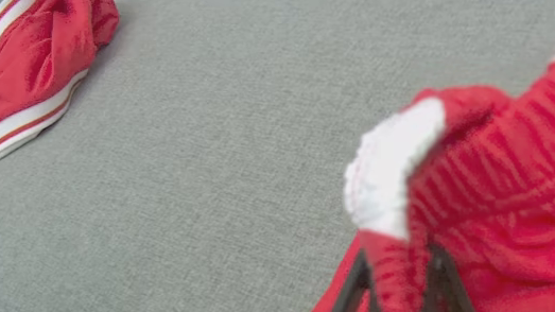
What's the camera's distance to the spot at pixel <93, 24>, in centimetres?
48.1 cm

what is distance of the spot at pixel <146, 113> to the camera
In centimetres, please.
36.7 cm

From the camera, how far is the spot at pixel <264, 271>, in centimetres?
22.1 cm

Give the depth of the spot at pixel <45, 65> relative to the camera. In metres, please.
0.430 m

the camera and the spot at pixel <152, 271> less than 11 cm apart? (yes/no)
No

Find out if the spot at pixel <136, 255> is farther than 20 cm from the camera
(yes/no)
Yes

